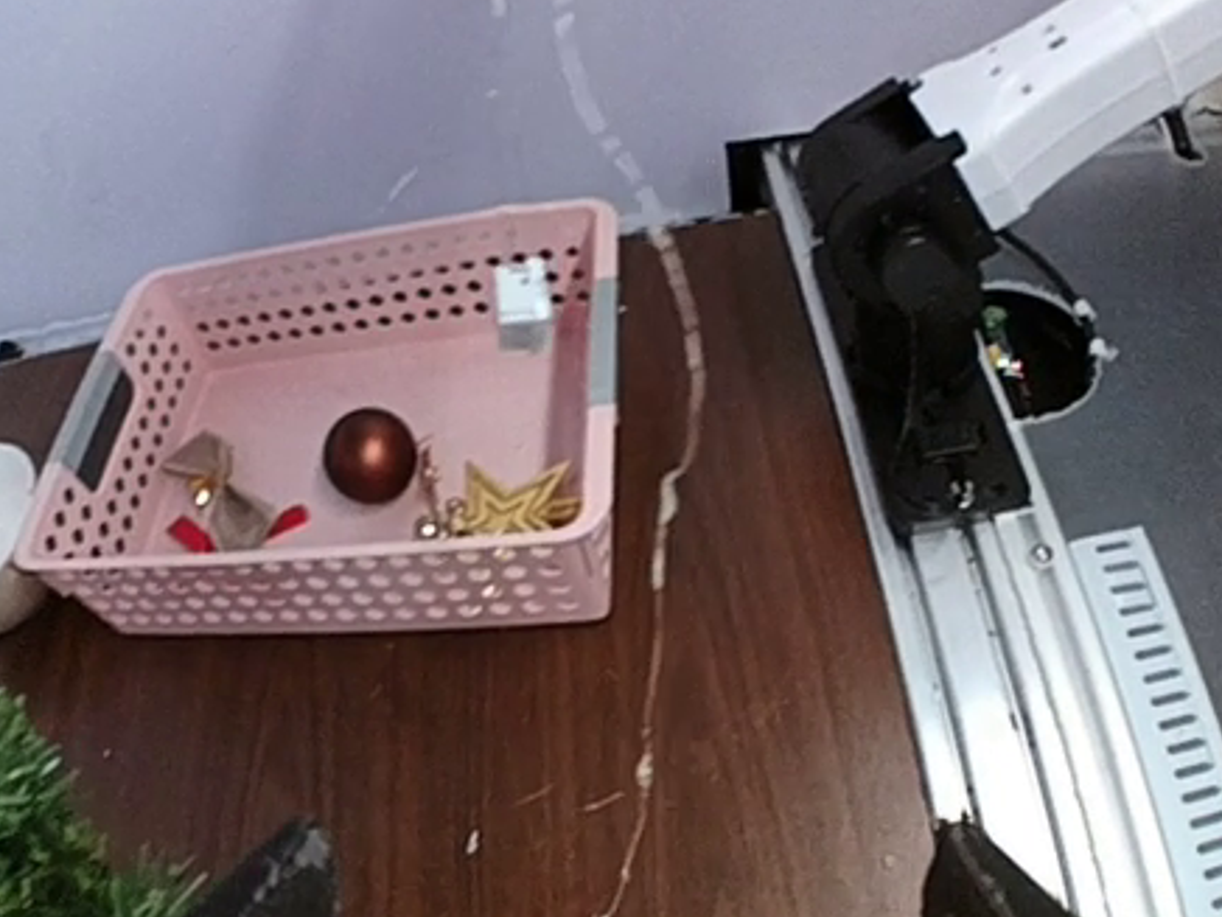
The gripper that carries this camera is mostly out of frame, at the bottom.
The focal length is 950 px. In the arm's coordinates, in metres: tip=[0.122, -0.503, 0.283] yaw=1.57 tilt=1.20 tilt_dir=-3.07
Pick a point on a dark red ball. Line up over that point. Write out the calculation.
Dark red ball: pixel (368, 450)
Going straight down, the gripper lands: below the image
Gap right in the image ~ -0.169 m
Gap up in the image ~ 0.264 m
Image right, in the arm's axes = (cos(yaw), sin(yaw)) = (cos(1.57), sin(1.57)) = (0.001, 1.000)
Image up, in the arm's axes = (-sin(yaw), cos(yaw)) = (-1.000, 0.001)
Move = gap right * image right + gap up * image up = -0.169 * (0.001, 1.000) + 0.264 * (-1.000, 0.001) = (-0.264, -0.169) m
New position = tip + move = (0.122, -0.503) + (-0.264, -0.169) = (-0.142, -0.672) m
Length of the move = sqrt((-0.264)**2 + (-0.169)**2) = 0.313 m
Lined up before moving (within 0.02 m)? 0.313 >= 0.02, so no
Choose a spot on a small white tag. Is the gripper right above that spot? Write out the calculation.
Small white tag: pixel (525, 301)
Going straight down, the gripper lands: below the image
Gap right in the image ~ -0.101 m
Gap up in the image ~ 0.372 m
Image right, in the arm's axes = (cos(yaw), sin(yaw)) = (cos(1.57), sin(1.57)) = (0.001, 1.000)
Image up, in the arm's axes = (-sin(yaw), cos(yaw)) = (-1.000, 0.001)
Move = gap right * image right + gap up * image up = -0.101 * (0.001, 1.000) + 0.372 * (-1.000, 0.001) = (-0.372, -0.101) m
New position = tip + move = (0.122, -0.503) + (-0.372, -0.101) = (-0.250, -0.604) m
Length of the move = sqrt((-0.372)**2 + (-0.101)**2) = 0.385 m
Lined up (within 0.02 m)? 0.385 >= 0.02, so no
